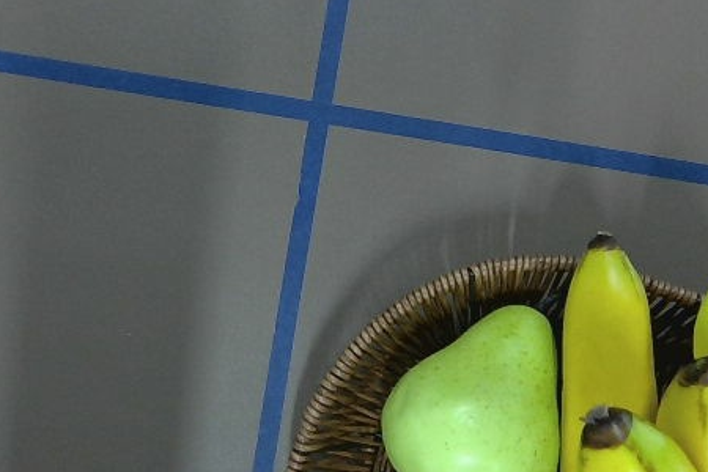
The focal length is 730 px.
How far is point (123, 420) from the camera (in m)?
0.356
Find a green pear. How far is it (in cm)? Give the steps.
Location: (472, 414)
Edges: (384, 407), (556, 407)
Size in pixels = 556 − 384 = 172 px
Actual size ≈ 7.1 cm
Distance from the camera = focal length × actual size ÷ size in pixels = 730 × 7.1 ÷ 172 = 30.1 cm
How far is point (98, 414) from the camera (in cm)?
35.5
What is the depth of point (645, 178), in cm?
36.5
